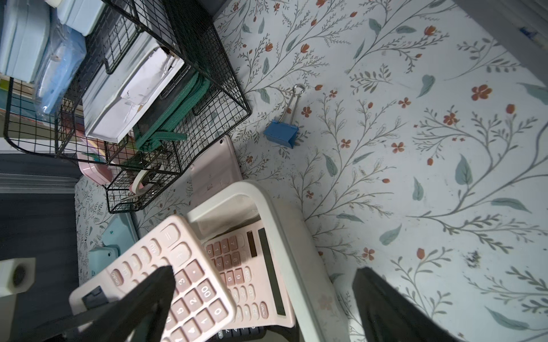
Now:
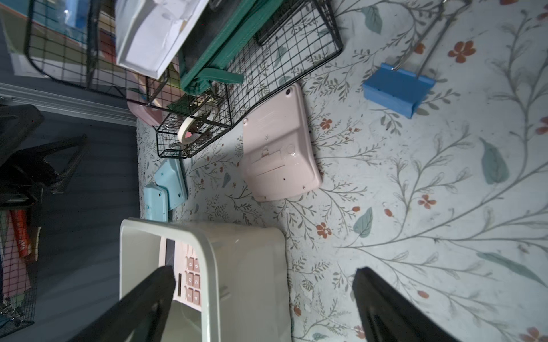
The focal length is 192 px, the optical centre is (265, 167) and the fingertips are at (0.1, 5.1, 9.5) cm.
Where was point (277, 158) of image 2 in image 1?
[219, 188]
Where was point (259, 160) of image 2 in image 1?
[206, 193]
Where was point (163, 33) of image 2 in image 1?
[125, 113]
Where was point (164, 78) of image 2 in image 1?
[124, 142]
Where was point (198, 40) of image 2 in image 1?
[150, 115]
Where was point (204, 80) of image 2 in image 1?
[156, 140]
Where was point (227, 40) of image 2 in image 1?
[172, 113]
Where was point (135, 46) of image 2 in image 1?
[101, 123]
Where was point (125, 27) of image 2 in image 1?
[96, 112]
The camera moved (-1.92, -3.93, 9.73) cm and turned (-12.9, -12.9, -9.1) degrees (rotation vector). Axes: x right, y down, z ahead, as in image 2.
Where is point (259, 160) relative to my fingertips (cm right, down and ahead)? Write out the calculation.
Same point in image 1: (206, 193)
Lens distortion: small, but non-square pixels can throw off triangulation
Depth by eye ≈ 28.1 cm
Right of the camera = (x - centre x) · depth / focal length = (259 - 265) · 28.1 / 192 = -0.9 cm
Down from the camera = (y - centre y) · depth / focal length = (160 - 167) · 28.1 / 192 = -1.0 cm
From the fingertips = (right, down, depth) - fingertips = (-0.9, -1.0, 28.1) - (0.1, 5.1, 9.5) = (-1.0, -6.1, 18.6) cm
Between the fingers? no
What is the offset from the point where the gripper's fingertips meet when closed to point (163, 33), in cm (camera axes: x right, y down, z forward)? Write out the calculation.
Same point in image 1: (125, 113)
Lens distortion: small
With the camera's turn undone = (125, 113) rotated by (12.9, 12.9, 9.1) degrees = (185, 54)
Parallax in x = 185 - 163 = 22 px
Pixels from centre = 185 - 265 = -80 px
Depth = (focal length · move right - pixels from centre · move ahead) / parallax = (192 · (-1.92) - (-80) · 9.73) / 22 = (-368.64 - (-778.4)) / 22 = 409.76 / 22 = 18.6 cm
Right of the camera ≈ -9.9 cm
Down from the camera ≈ -12.2 cm
From the fingertips = (right, down, depth) - fingertips = (-9.9, -12.2, 18.6) - (0.1, 5.1, 9.5) = (-10.0, -17.3, 9.1) cm
Between the fingers? no
